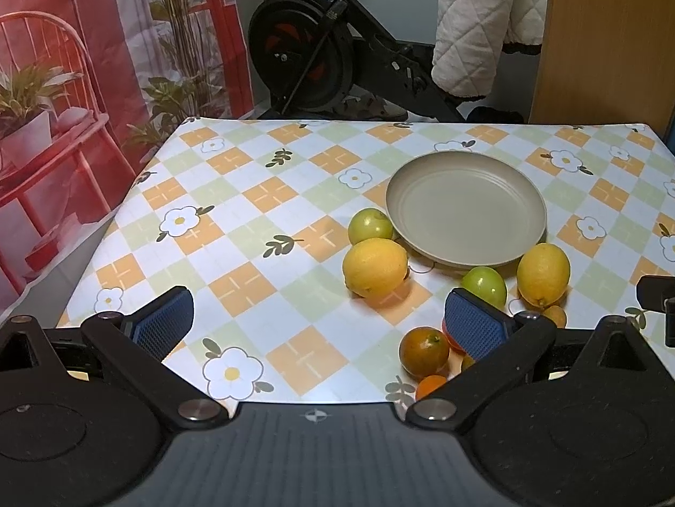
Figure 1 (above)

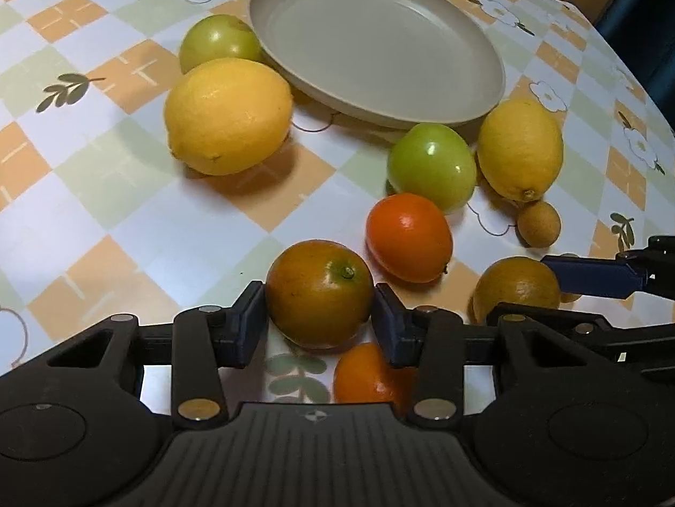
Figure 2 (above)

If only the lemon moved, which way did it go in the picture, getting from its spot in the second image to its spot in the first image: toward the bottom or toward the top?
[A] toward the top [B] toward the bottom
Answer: [B]
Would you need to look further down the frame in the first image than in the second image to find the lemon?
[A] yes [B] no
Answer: [A]
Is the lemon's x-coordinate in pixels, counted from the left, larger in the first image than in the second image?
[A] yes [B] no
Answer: [A]
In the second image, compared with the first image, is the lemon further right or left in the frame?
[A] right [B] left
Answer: [B]
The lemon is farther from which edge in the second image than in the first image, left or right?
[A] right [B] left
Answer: [A]
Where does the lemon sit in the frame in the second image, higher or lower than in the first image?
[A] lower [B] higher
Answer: [B]
